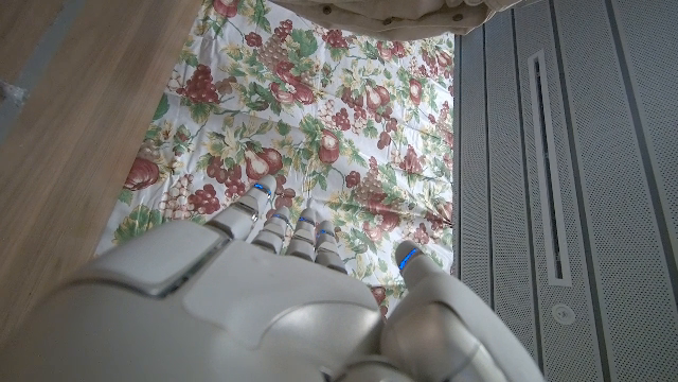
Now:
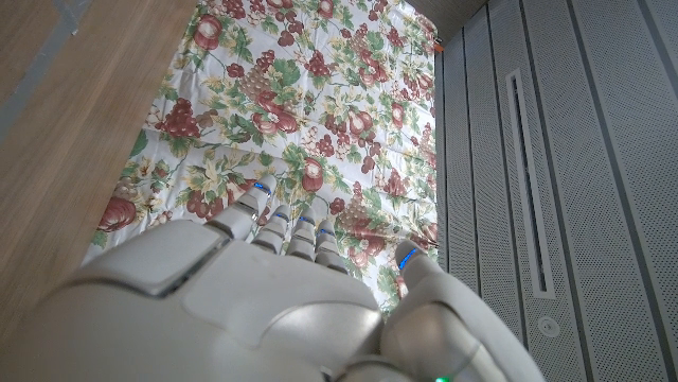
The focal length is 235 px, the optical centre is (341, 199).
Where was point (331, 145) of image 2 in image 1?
[347, 119]
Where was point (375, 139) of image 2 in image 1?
[392, 115]
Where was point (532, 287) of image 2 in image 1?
[547, 274]
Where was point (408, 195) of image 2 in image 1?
[424, 173]
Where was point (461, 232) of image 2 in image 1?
[474, 219]
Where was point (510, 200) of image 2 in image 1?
[527, 186]
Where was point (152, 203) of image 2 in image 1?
[174, 165]
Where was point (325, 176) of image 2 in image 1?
[341, 148]
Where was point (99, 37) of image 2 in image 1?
out of view
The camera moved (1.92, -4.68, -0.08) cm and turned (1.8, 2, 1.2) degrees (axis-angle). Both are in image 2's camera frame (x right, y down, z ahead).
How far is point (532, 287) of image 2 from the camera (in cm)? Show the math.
Same point in image 1: (547, 274)
Lens distortion: small, but non-square pixels can throw off triangulation
Estimated depth ≈ 108.3 cm
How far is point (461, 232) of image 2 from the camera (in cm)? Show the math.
Same point in image 1: (474, 219)
Lens distortion: small
Without the rotation = (474, 219) rotated by (-1.8, -2, -1.2) degrees = (464, 223)
Parallax in y = 223 - 232 = -9 px, too small to triangulate
Estimated depth ≈ 140.8 cm
